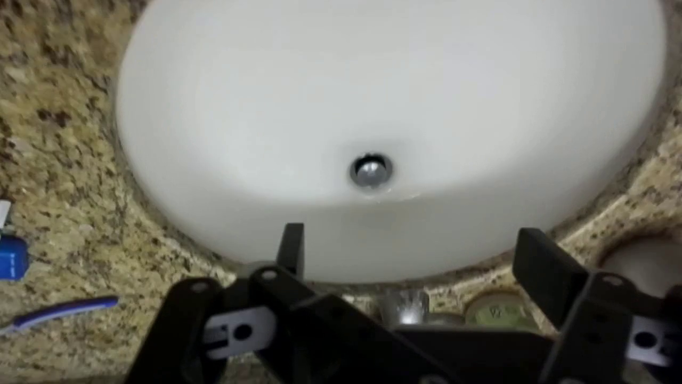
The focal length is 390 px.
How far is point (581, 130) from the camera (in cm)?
32.1
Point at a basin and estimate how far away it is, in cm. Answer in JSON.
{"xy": [373, 80], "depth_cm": 29.7}
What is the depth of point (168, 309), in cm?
9.7
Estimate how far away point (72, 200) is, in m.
0.316
